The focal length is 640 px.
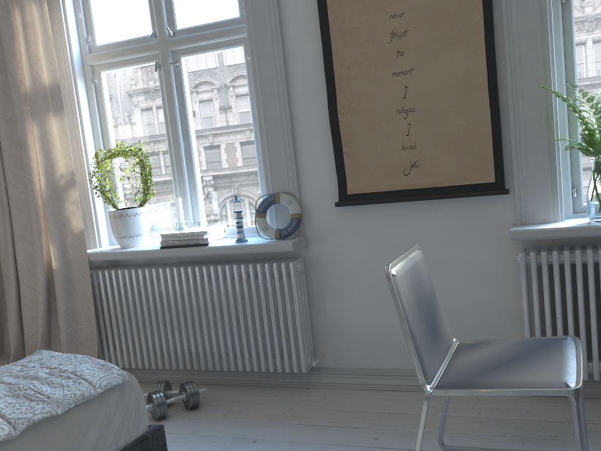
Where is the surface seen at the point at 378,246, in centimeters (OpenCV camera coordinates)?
(36, 10, 298)

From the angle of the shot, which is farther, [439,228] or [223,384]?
[223,384]

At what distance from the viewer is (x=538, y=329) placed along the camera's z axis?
8.56ft

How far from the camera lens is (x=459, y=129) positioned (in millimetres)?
2729

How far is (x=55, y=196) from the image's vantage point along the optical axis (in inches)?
133

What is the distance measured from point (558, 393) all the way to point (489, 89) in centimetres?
143

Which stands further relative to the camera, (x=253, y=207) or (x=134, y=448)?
(x=253, y=207)

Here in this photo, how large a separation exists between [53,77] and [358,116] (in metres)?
1.58

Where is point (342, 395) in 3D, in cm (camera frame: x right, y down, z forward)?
(20, 80, 301)

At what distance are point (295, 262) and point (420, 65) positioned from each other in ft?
3.47

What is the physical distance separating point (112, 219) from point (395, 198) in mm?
1523

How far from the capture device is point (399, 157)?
9.36 feet

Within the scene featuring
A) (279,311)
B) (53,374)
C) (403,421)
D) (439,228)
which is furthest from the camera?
(279,311)

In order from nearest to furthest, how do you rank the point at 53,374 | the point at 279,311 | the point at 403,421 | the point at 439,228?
the point at 53,374 → the point at 403,421 → the point at 439,228 → the point at 279,311

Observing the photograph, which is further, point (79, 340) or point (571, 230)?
point (79, 340)

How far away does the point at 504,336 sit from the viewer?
2811 millimetres

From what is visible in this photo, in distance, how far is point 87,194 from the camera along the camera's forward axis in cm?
359

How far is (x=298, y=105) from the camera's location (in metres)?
3.04

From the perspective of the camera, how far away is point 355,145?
2926 mm

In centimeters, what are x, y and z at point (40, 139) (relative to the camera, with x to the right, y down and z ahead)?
(-133, -44, 335)

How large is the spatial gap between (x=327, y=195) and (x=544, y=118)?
1024 mm

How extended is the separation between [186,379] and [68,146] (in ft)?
4.47

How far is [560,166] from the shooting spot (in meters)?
2.63
